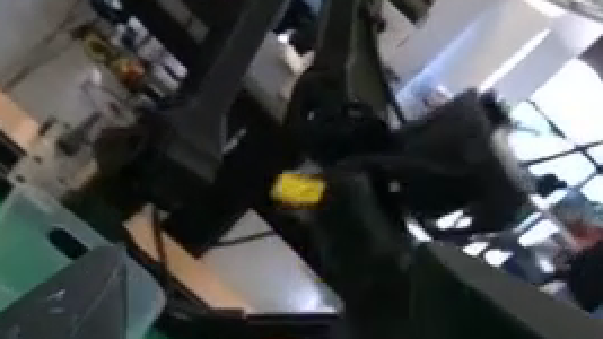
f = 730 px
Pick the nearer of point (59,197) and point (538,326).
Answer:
point (538,326)
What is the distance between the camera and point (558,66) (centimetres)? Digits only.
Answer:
456.6
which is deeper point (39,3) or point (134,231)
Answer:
point (39,3)
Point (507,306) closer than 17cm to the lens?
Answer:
Yep.
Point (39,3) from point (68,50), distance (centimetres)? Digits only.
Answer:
38.8
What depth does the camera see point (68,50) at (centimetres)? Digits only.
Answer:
326.4
